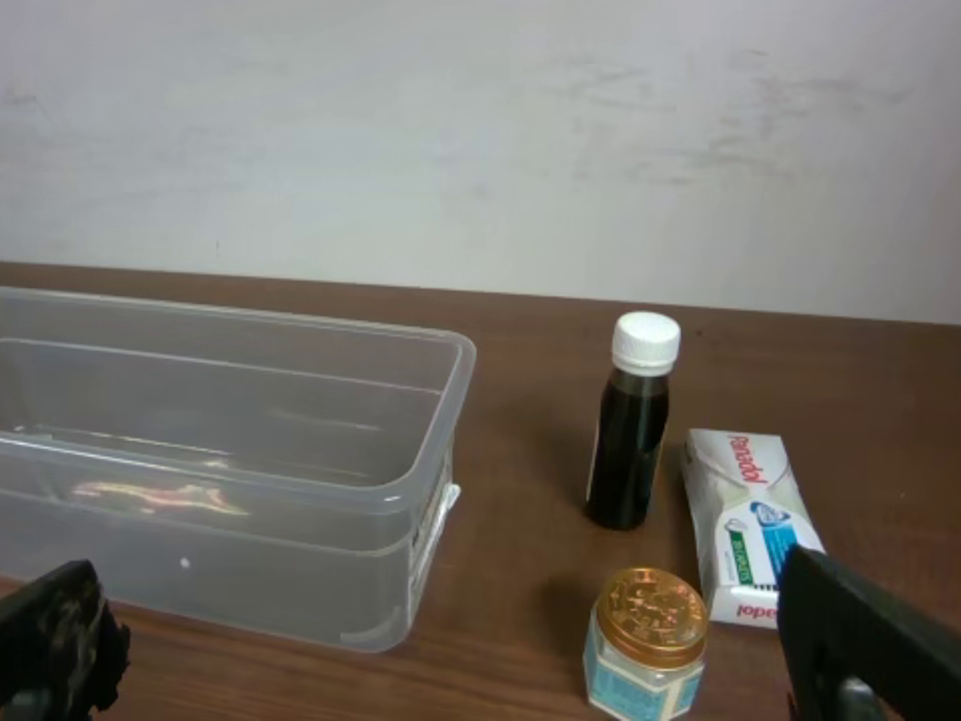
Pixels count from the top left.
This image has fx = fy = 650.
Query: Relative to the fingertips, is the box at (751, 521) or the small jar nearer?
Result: It's the small jar that's closer.
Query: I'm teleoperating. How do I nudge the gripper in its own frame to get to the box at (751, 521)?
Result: Move 6.2 inches to the right, 4.9 inches down and 6.9 inches forward.
